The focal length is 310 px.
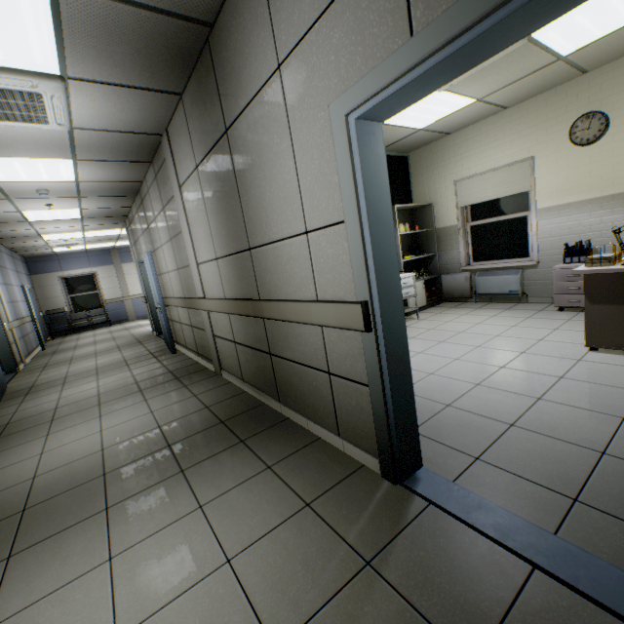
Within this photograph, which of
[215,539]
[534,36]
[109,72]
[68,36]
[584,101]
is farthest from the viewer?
[584,101]

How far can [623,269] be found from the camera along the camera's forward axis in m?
2.87

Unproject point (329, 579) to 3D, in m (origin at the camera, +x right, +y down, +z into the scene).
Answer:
(0.08, 1.22, 1.42)

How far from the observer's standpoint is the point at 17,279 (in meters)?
9.77

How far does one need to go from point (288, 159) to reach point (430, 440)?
2.20m

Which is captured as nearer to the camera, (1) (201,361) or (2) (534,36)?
(2) (534,36)

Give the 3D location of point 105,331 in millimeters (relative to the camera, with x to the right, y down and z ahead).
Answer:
(-7833, 759, 11852)

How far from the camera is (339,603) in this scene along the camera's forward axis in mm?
1316

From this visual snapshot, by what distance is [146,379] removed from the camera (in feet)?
16.1

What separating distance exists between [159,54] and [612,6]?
423cm

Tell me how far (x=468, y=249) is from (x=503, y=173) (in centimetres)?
147

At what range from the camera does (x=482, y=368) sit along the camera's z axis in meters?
3.31

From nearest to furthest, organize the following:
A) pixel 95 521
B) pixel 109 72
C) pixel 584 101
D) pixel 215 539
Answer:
1. pixel 215 539
2. pixel 95 521
3. pixel 109 72
4. pixel 584 101

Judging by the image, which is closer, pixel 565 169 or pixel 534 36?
pixel 534 36

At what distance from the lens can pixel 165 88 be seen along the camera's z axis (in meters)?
3.06

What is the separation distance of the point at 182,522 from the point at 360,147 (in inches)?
93.2

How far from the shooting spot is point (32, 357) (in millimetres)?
8781

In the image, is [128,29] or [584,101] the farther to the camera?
[584,101]

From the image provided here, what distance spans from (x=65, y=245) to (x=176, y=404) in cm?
1015

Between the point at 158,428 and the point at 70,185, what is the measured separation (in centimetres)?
464

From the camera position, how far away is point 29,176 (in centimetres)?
462

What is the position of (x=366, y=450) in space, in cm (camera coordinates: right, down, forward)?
(37, 94, 212)

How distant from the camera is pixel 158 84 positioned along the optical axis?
298cm
